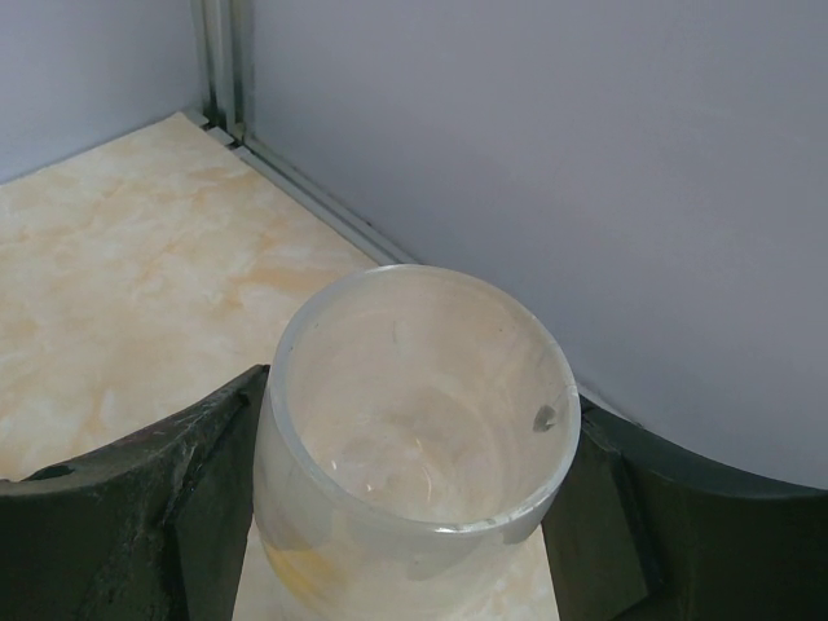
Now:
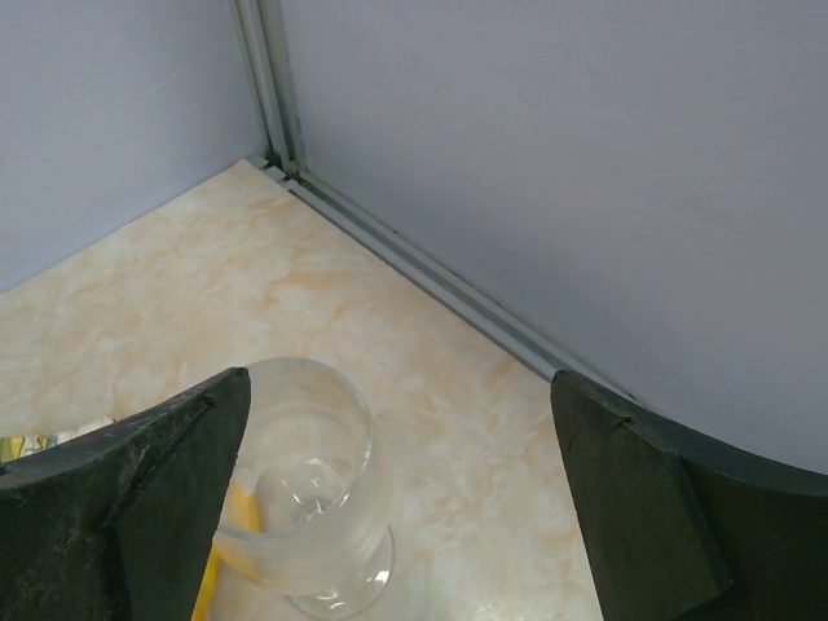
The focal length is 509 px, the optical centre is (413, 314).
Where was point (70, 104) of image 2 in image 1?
out of view
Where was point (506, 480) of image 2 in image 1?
hidden
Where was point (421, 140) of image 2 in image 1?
[434, 115]
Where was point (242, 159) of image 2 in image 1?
[178, 113]
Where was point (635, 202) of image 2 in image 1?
[721, 218]
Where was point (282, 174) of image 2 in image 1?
[229, 137]
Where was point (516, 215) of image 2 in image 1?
[549, 218]
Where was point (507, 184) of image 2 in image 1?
[547, 181]
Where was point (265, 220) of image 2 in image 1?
[215, 196]
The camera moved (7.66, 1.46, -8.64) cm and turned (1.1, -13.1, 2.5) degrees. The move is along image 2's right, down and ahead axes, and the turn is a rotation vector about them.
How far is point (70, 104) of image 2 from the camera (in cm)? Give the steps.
Same point in image 1: out of view, so can't triangulate
Depth by eye ~ 37.8 cm
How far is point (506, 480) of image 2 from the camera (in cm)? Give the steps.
Same point in image 1: hidden, so can't triangulate
Depth by eye ~ 32.4 cm
